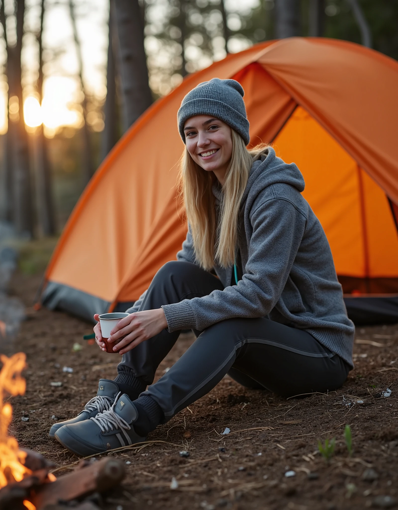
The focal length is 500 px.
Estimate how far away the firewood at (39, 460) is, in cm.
150.9
